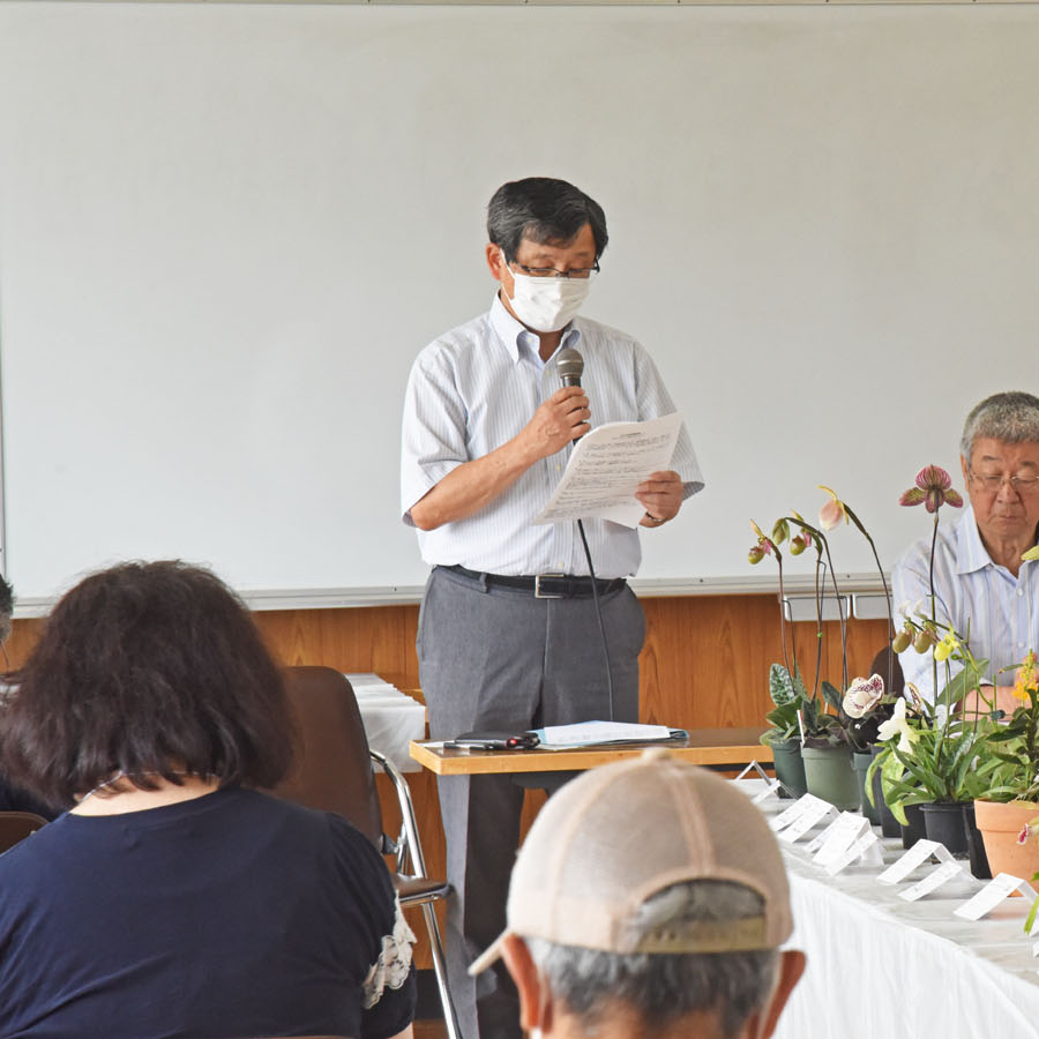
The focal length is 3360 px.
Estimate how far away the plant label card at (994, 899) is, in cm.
438.5
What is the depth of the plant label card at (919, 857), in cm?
457.9
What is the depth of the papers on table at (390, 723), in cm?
613.4
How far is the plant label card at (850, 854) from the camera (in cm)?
468.2
